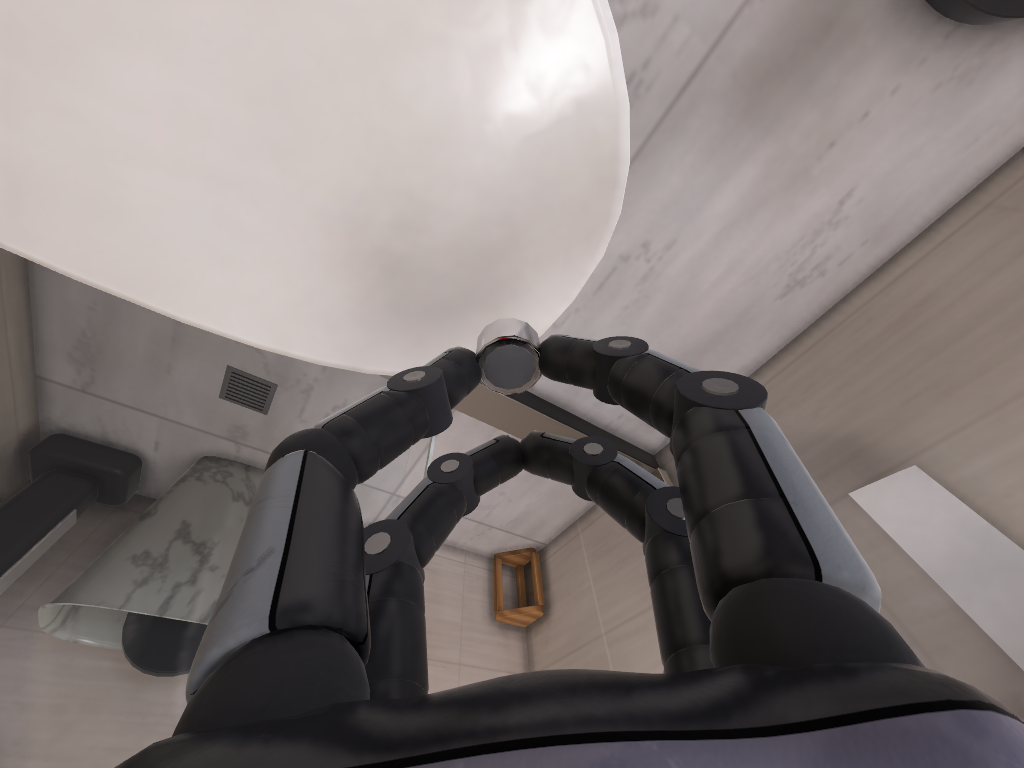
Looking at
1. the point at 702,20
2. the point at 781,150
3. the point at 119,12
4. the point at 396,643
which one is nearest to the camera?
the point at 396,643

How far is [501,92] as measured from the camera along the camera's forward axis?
222mm

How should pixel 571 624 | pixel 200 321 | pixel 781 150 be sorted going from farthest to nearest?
pixel 571 624 → pixel 781 150 → pixel 200 321

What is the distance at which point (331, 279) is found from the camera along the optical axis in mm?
282

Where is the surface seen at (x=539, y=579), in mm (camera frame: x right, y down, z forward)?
(95, 679, 1252)

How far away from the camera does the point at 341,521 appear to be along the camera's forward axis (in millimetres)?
60

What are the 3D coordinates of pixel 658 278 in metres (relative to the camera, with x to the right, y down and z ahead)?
(0.314, -0.226, 0.773)

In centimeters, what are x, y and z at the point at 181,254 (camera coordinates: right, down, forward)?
(-24.3, -9.5, 26.5)

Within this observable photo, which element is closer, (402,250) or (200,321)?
(402,250)

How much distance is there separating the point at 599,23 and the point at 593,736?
0.978 feet

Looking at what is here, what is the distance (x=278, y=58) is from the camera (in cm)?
20.8

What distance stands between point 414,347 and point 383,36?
0.663 ft

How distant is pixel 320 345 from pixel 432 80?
21.4 centimetres

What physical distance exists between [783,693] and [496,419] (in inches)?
33.82

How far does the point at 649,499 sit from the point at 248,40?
0.310 m

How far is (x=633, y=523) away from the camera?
0.334ft

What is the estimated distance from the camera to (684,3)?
532 millimetres

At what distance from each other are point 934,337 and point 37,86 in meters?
1.141

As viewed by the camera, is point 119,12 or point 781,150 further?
point 781,150

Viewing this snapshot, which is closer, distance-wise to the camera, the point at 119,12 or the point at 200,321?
the point at 119,12

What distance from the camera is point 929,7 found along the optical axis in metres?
0.550

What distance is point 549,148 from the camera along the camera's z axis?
24.0cm

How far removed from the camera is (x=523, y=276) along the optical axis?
289mm
